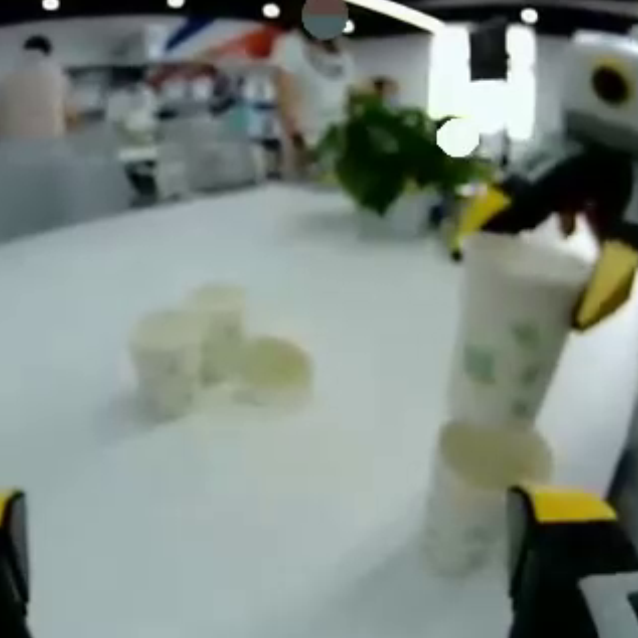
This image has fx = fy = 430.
Q: Cropping in from just one edge, from which edge, top or bottom, would the green plant at 381,153 survive longer than the cream paper cup at 166,341?
A: bottom
Q: If a robot told to pick up whichever of the green plant at 381,153 or the cream paper cup at 166,341 is on the right grabbed the wrong one, which did it grab?
A: the cream paper cup
Q: If the aim is to nudge the cream paper cup at 166,341 so it ends up further from the green plant at 381,153, should the gripper contact the cream paper cup at 166,341 on its right or left side from the camera's perspective?
A: right
